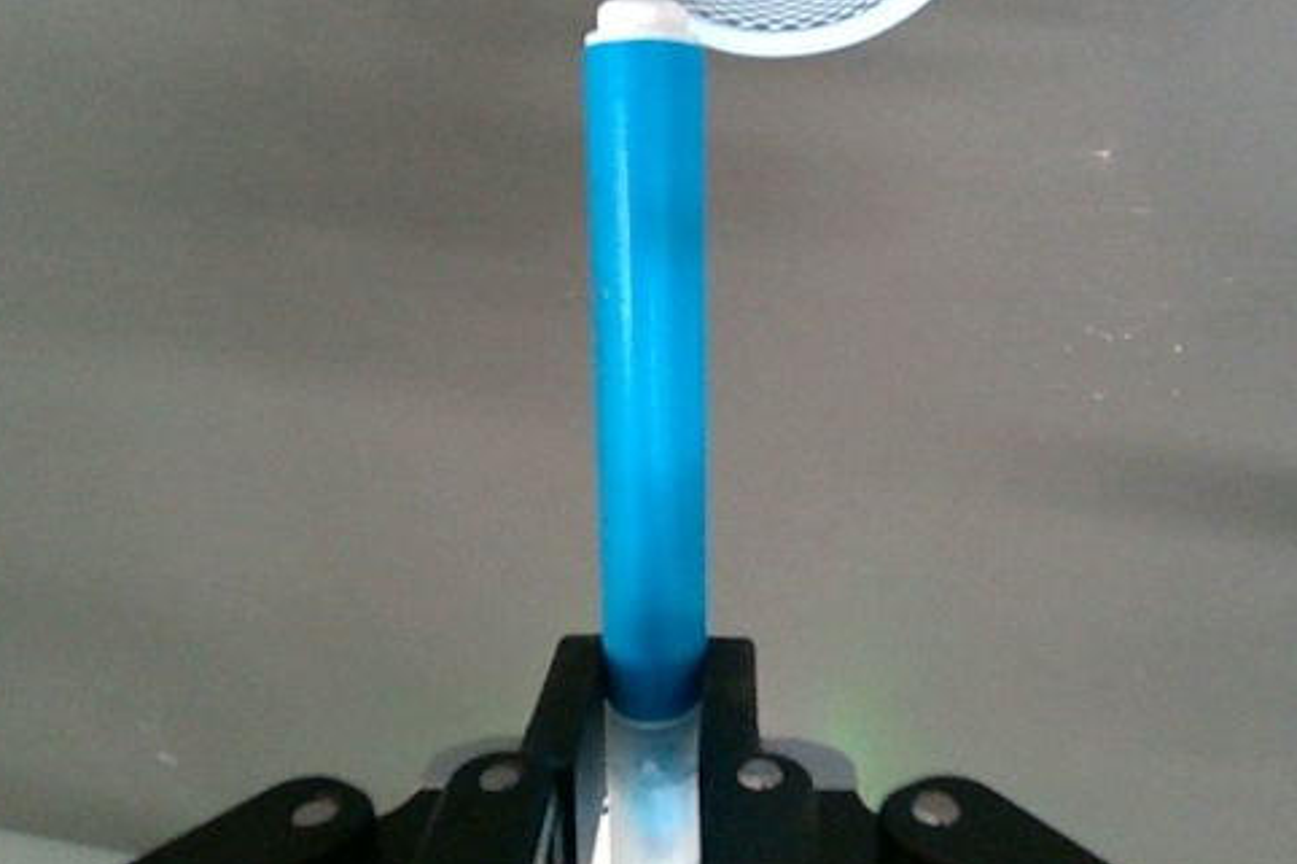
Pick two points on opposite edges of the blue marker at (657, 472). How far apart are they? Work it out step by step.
Actual size ≈ 1.4 cm
Edge pixels: (597, 472), (702, 472)
Size in the image = 702 - 597 = 105 px
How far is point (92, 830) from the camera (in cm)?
79.5
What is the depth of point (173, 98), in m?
0.37
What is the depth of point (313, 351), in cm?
43.6
